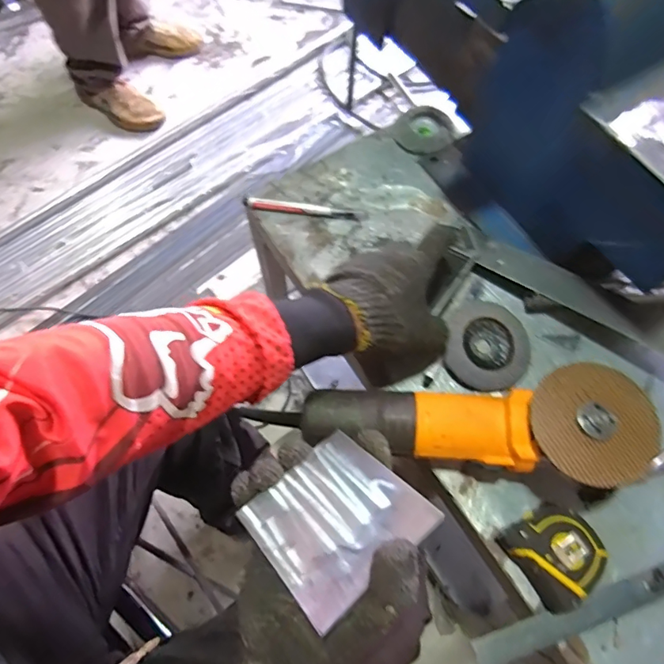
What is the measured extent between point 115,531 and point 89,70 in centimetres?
117.9

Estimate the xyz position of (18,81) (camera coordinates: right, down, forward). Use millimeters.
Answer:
(-872, -698, 1349)

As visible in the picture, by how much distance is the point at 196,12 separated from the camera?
4.867ft

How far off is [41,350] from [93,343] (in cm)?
2.7

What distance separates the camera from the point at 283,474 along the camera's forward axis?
370 millimetres

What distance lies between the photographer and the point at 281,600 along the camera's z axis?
12.58 inches

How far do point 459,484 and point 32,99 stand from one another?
1.51 metres

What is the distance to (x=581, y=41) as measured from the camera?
379mm

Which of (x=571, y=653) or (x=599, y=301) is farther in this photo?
(x=599, y=301)

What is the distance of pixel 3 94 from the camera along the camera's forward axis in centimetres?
133.4

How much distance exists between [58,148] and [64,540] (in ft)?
3.87

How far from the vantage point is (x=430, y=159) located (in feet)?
1.96

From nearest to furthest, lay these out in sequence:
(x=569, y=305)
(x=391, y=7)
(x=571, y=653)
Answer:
(x=571, y=653) < (x=569, y=305) < (x=391, y=7)

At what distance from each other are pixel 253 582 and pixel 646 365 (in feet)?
1.45

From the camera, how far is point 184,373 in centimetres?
30.8

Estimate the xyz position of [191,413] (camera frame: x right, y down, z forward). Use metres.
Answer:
(-0.095, 0.055, 0.328)

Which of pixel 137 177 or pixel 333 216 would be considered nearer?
pixel 333 216

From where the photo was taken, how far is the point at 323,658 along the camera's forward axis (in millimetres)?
288

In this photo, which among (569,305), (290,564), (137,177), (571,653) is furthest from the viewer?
(137,177)

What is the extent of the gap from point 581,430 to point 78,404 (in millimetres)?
368

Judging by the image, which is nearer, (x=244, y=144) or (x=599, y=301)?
(x=599, y=301)

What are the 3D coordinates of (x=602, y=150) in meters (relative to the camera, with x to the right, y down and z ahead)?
(0.224, -0.150, 0.403)

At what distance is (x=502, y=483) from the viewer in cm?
46.3
